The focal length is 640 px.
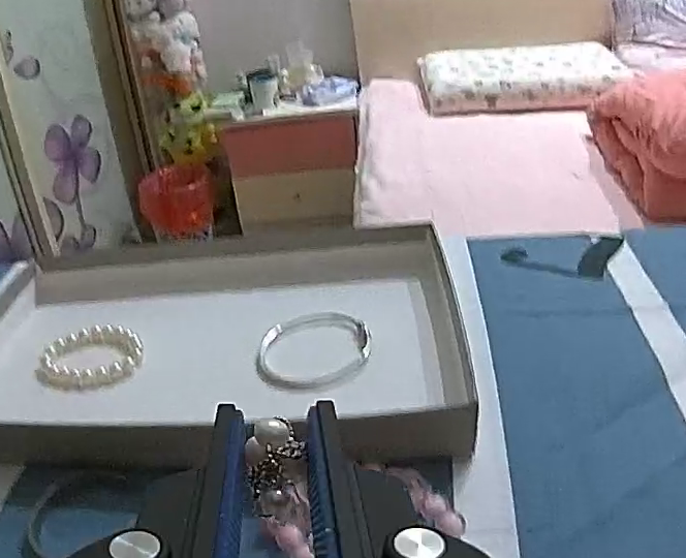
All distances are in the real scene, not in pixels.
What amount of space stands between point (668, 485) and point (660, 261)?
0.737 feet

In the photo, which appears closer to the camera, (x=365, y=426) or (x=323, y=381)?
(x=365, y=426)

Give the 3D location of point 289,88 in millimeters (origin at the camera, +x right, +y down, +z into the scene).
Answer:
(-176, -657, 2130)

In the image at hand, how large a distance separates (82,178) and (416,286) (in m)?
1.758

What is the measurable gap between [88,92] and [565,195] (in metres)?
1.567

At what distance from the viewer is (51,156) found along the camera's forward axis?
1727 mm

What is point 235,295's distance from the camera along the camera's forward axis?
46.4cm

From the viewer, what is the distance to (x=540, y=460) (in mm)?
296

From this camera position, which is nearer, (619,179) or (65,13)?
(619,179)

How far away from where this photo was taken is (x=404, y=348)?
1.273 feet

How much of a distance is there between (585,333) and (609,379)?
0.157ft

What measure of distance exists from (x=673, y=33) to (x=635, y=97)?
37.26 inches

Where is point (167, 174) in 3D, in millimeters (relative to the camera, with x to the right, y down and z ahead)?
(-615, -371, 2175)

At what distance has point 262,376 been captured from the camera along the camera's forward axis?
378 mm

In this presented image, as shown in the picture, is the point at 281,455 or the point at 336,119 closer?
the point at 281,455

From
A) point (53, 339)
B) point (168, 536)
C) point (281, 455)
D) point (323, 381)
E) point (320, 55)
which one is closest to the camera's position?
point (168, 536)

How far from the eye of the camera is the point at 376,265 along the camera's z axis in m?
0.469

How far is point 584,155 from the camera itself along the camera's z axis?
1.455 m

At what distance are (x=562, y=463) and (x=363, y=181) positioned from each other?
1242 mm

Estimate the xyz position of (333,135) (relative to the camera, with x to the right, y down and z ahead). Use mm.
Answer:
(-28, -457, 2013)

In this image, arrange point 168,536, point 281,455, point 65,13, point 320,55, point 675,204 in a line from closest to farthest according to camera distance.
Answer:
1. point 168,536
2. point 281,455
3. point 675,204
4. point 65,13
5. point 320,55

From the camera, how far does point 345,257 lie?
473 millimetres

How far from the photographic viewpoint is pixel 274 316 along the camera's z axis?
1.426 feet
